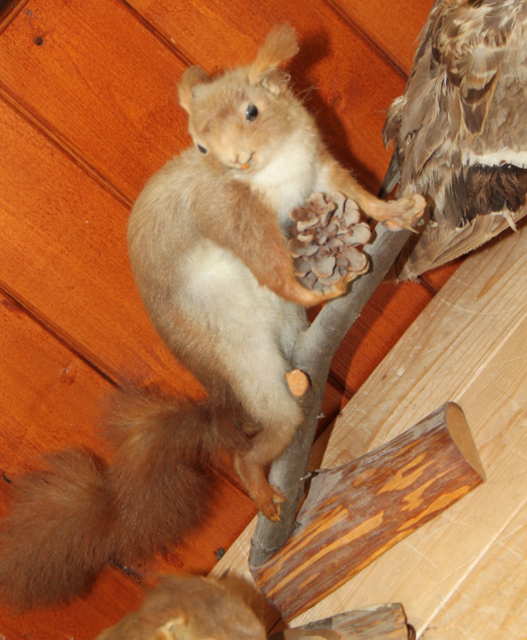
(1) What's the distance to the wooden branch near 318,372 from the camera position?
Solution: 54.0 cm.
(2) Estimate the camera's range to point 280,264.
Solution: Close to 49.8 cm.
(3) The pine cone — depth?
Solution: Around 48.9 cm.
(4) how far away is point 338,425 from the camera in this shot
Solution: I'd estimate 70.0 cm.
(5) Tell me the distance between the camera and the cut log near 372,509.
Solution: That's 56.5 cm.
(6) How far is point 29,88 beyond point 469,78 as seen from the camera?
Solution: 10.6 cm more distance.
